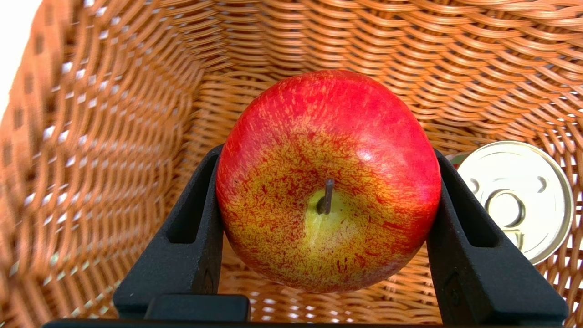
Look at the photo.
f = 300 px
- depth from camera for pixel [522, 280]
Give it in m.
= 0.07
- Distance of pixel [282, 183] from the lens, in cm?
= 8
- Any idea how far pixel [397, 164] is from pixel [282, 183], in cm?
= 3
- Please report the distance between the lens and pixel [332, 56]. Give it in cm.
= 16
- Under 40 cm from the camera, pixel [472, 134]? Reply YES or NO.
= YES.
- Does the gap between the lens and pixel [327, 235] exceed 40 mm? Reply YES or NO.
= YES.
